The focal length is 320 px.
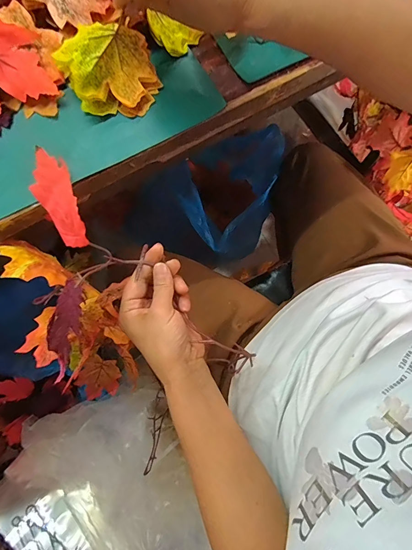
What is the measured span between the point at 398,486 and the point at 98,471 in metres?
0.662

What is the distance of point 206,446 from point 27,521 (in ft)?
2.578

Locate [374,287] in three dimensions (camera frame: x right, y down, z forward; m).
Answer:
(0.203, 0.015, 0.383)

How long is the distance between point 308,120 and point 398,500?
1.017 m

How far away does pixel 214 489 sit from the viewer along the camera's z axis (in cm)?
29.7

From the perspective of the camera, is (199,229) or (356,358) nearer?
(356,358)

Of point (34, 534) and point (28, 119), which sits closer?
point (28, 119)

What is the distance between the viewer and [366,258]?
0.497m

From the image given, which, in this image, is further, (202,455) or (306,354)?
(306,354)

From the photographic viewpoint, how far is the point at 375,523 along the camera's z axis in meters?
0.190

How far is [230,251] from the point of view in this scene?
71.6 centimetres

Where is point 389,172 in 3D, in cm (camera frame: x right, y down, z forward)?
(37.2, -20.8, 64.6)

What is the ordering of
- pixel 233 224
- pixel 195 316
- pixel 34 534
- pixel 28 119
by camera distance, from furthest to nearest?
pixel 34 534 > pixel 233 224 > pixel 195 316 > pixel 28 119

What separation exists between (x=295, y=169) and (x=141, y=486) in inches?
28.77

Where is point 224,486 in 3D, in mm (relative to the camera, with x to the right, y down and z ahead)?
(17, 197, 297)

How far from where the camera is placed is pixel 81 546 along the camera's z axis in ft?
2.482

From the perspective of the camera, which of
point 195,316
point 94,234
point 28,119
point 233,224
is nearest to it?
point 28,119

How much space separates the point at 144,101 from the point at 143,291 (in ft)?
0.673

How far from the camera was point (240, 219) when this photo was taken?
0.682m

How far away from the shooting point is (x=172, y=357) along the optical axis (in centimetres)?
29.1

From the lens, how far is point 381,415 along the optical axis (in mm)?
240

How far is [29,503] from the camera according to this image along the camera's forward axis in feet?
2.625

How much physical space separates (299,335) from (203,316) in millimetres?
148
